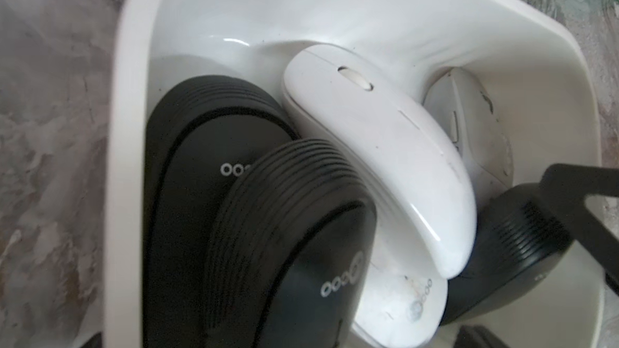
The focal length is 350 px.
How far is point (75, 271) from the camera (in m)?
0.114
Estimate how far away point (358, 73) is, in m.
0.138
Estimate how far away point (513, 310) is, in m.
0.189
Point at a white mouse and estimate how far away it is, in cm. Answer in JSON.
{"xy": [345, 105], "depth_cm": 13.0}
